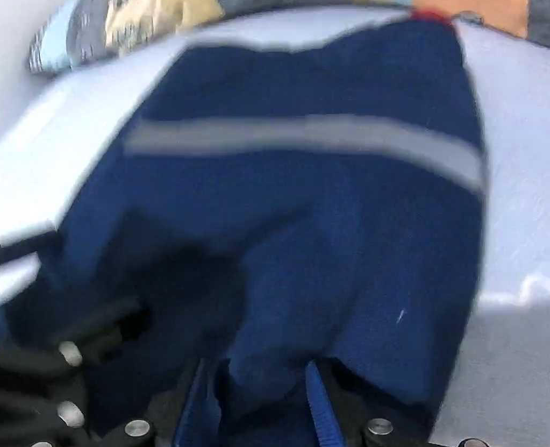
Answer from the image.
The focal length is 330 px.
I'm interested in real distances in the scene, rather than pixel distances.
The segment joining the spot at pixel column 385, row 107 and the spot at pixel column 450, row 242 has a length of 9 centimeters.
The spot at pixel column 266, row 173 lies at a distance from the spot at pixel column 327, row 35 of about 31 centimeters.
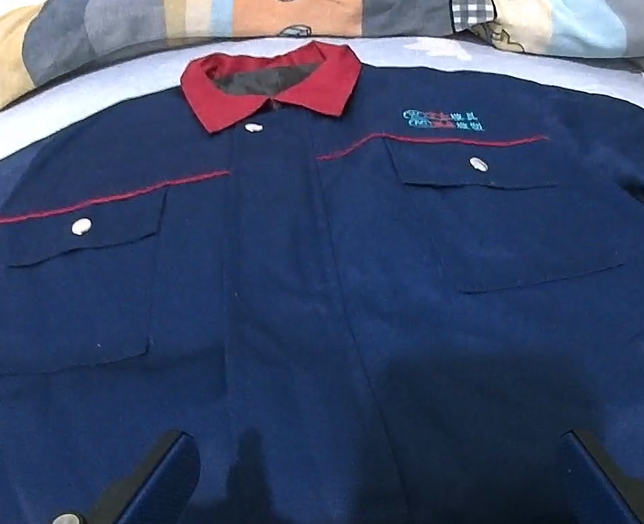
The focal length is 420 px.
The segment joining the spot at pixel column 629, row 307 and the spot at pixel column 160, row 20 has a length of 58 centimeters.
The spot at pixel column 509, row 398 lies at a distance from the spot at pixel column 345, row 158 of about 19 centimeters.
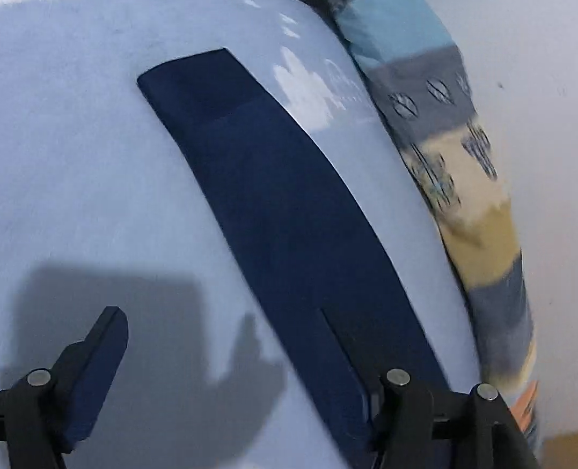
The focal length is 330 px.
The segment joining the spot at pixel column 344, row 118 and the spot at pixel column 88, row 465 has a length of 40 centimeters.
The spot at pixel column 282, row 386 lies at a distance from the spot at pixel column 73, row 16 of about 26 centimeters.
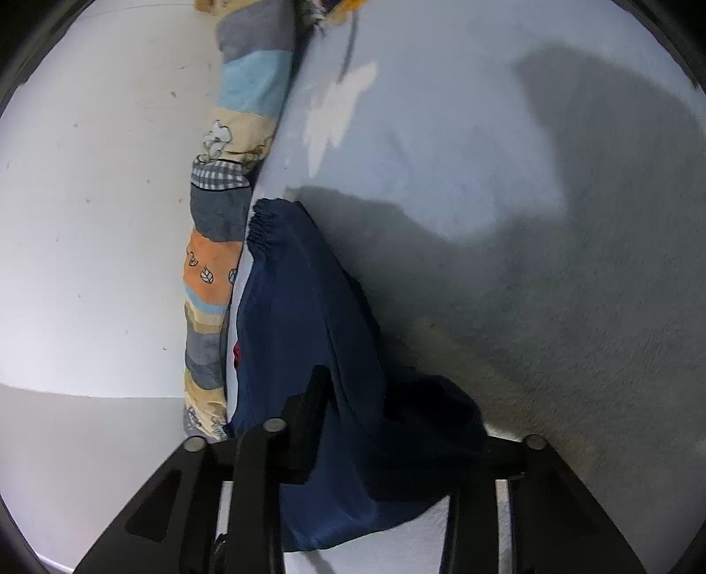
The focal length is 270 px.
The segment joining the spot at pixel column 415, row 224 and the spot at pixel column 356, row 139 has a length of 10 centimeters.
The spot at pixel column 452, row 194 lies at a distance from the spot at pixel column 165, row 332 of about 137 centimeters.
